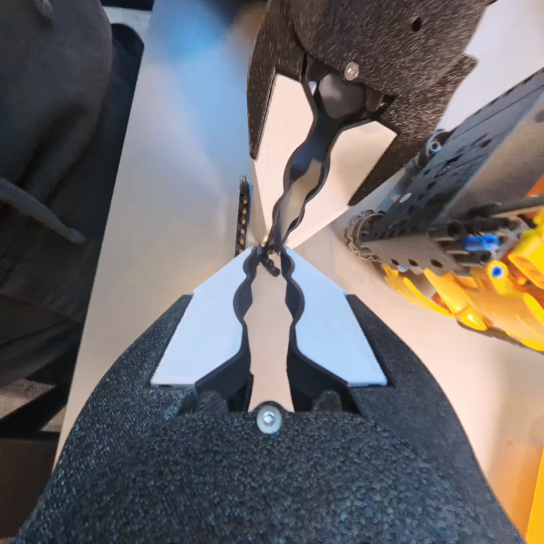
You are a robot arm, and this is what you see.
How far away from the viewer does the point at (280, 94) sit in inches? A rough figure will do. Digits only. 4
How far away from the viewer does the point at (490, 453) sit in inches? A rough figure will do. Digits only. 8
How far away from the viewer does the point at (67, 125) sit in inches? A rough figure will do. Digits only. 6
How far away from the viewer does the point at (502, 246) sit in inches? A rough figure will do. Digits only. 4
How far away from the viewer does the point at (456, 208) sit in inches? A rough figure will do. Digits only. 4
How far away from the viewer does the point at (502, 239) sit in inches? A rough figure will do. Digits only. 4
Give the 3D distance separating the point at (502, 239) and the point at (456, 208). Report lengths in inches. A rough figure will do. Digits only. 1
